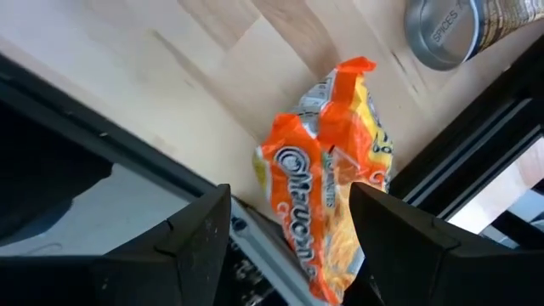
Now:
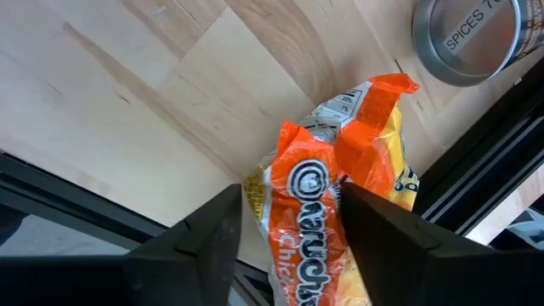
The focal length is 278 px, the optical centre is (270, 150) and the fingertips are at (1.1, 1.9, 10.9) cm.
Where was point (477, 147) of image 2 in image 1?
[469, 125]
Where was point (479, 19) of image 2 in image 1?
[454, 18]
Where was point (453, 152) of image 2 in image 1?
[447, 131]
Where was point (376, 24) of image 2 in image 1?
[375, 24]
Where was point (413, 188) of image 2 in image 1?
[387, 150]
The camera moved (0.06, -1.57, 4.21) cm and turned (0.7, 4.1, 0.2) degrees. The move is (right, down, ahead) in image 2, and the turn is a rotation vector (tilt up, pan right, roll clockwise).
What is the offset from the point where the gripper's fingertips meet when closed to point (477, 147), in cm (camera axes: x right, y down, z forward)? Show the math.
Match in image 1: (469, 125)
Lens distortion: small
With the camera's turn undone = (469, 125) rotated by (-0.7, -4.1, -0.2) degrees = (440, 129)
Disparity in x = 440 − 477 = -37 px
Pixels from centre = 440 − 270 = 170 px
Depth = (focal length × move right − pixels from centre × move ahead) ÷ disparity = (278 × 0.06 − 170 × 4.21) ÷ (-37) = (16.68 − 715.7) ÷ (-37) = -699.02 ÷ (-37) = 18.9 cm
Right of the camera = (x − centre x) × depth ÷ focal length = (477 − 270) × 18.9 ÷ 278 = 14.1 cm
Down from the camera = (y − centre y) × depth ÷ focal length = (147 − 150) × 18.9 ÷ 278 = -0.2 cm
From the fingertips = (right, down, depth) − fingertips = (14.1, -0.2, 18.9) − (1.1, 1.9, 10.9) = (13.0, -2.1, 8.0) cm
If I closed now, would that point be between the fingertips? no
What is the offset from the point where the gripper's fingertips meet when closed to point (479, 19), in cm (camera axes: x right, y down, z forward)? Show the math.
Match in image 1: (454, 18)
Lens distortion: small
With the camera's turn undone = (454, 18) rotated by (-0.7, -4.1, -0.2) degrees = (425, 27)
Disparity in x = 425 − 479 = -54 px
Pixels from centre = 425 − 270 = 155 px
Depth = (focal length × move right − pixels from centre × move ahead) ÷ disparity = (278 × 0.06 − 155 × 4.21) ÷ (-54) = (16.68 − 652.55) ÷ (-54) = -635.87 ÷ (-54) = 11.8 cm
Right of the camera = (x − centre x) × depth ÷ focal length = (479 − 270) × 11.8 ÷ 278 = 8.9 cm
Down from the camera = (y − centre y) × depth ÷ focal length = (19 − 150) × 11.8 ÷ 278 = -5.6 cm
From the fingertips = (right, down, depth) − fingertips = (8.9, -5.6, 11.8) − (1.1, 1.9, 10.9) = (7.8, -7.5, 0.9) cm
If I closed now, would that point be between the fingertips? no
